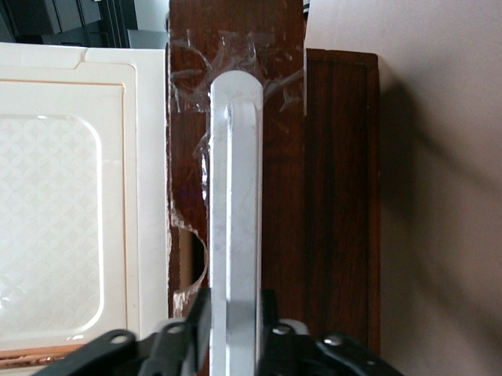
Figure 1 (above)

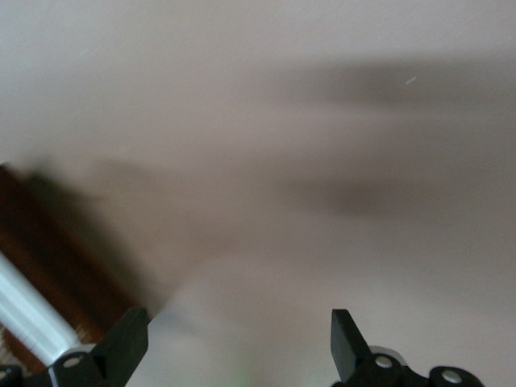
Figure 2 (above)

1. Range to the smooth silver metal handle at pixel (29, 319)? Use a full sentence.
The camera is separated from the smooth silver metal handle at pixel (29, 319) by 43.0 cm.
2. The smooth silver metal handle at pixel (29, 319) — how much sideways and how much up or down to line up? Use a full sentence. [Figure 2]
Before approaching the smooth silver metal handle at pixel (29, 319), the arm must first move 30.5 cm to the left and 15.8 cm down.
